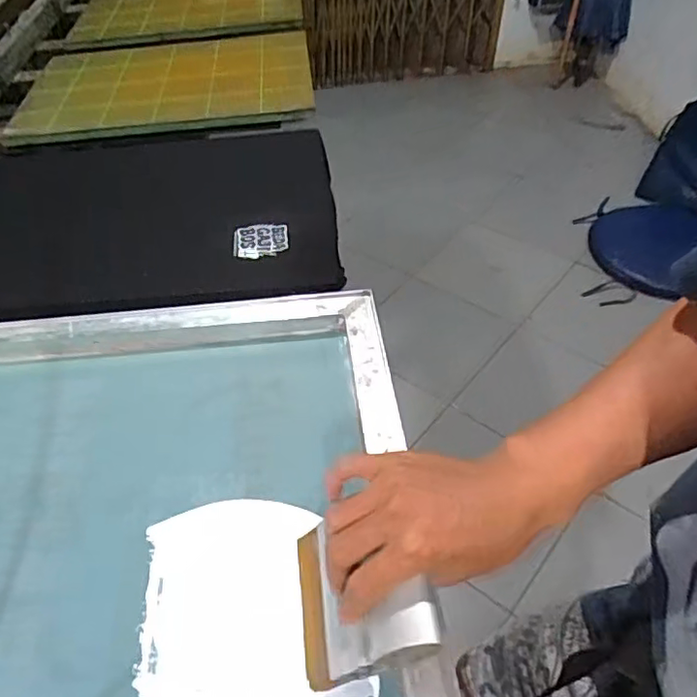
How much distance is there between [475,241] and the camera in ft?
7.543

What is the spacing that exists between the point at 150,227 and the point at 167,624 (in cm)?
78.9

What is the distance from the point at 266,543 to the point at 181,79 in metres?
1.007

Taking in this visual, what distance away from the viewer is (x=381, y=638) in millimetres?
372

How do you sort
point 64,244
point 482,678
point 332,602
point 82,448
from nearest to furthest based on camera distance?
1. point 332,602
2. point 82,448
3. point 482,678
4. point 64,244

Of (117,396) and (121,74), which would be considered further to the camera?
(121,74)

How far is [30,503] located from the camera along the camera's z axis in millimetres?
517

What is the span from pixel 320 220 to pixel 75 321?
55.7 cm

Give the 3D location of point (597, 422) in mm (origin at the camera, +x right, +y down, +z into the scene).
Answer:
(158, 46, 410)

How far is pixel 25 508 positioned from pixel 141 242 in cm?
66.8

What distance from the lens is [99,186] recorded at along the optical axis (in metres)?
1.007

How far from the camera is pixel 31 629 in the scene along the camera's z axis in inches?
17.40

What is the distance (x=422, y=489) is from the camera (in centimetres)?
38.7

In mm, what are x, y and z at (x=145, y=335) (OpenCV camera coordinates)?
(-225, -14, 630)

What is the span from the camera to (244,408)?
58.8cm

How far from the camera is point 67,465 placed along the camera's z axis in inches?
21.41

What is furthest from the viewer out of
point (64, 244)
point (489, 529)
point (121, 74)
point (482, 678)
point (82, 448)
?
point (121, 74)

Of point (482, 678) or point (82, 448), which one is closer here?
point (82, 448)

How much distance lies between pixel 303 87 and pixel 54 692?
3.666ft

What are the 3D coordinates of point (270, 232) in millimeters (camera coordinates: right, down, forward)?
(-106, -158, 783)

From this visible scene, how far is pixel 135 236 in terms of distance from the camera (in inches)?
41.91

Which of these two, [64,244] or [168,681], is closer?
[168,681]

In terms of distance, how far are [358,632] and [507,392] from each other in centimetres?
146.9
